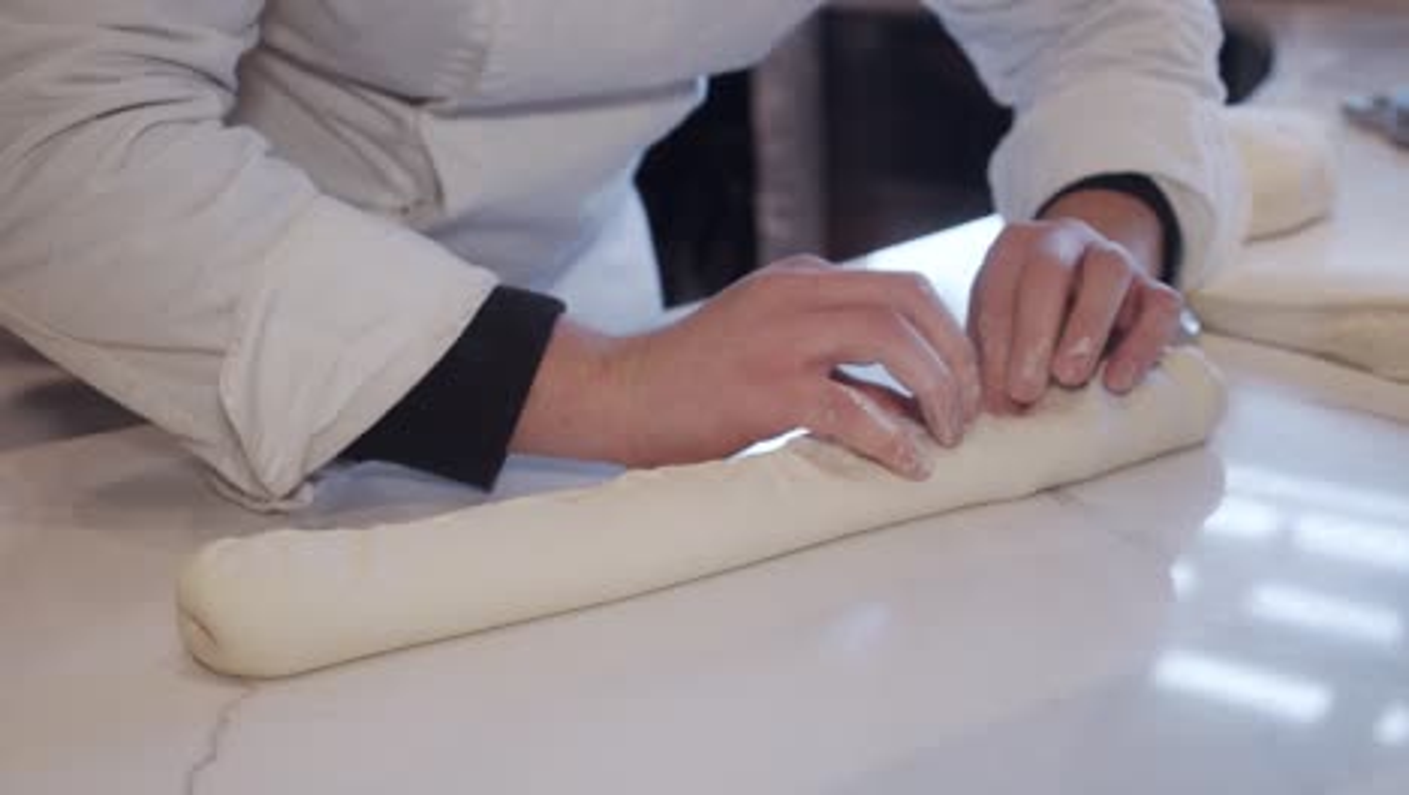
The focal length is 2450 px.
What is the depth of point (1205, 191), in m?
1.394
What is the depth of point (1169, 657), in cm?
105.5
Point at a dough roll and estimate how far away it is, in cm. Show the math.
Pixel: (639, 531)
Edge pixels: (188, 630), (1217, 405)
Size in pixels = sqrt((1217 - 188)**2 + (630 - 405)**2) = 1053 px
Actual size ~ 48.0 cm
Distance = focal length * actual size / size in pixels = 2450 * 48.0 / 1053 = 111.7 cm
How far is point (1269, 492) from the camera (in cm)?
119.3
